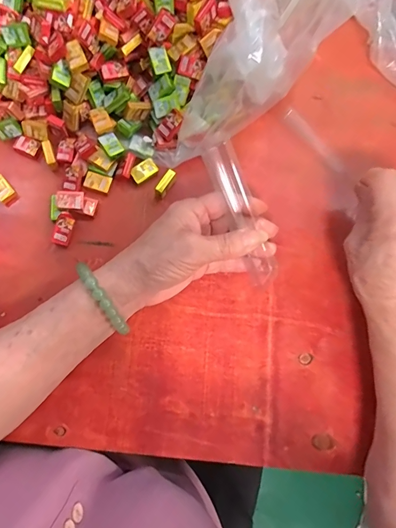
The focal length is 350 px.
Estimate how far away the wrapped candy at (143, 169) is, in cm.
34.7
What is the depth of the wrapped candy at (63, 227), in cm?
33.4
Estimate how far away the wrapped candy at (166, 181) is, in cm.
34.1
